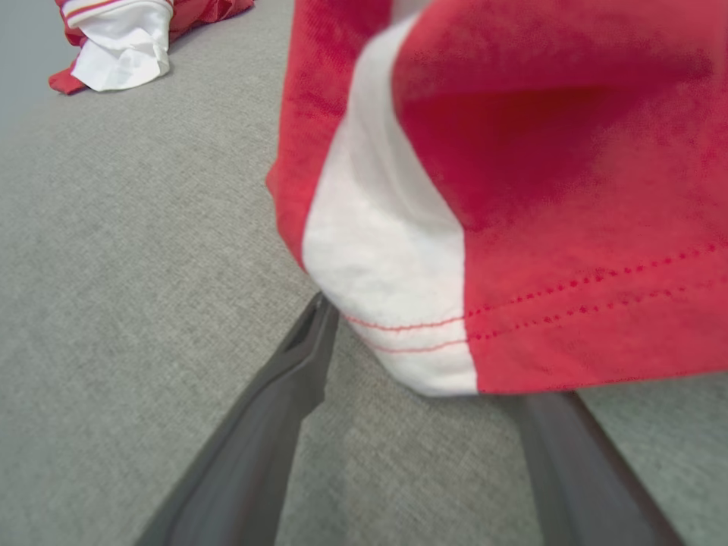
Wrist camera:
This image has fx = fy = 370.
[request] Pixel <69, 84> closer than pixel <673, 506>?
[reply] No.
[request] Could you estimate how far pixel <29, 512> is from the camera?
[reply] About 4.4 in.
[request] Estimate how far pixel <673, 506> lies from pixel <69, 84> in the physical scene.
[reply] About 17.9 in.
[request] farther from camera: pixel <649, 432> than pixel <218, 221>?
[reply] No.
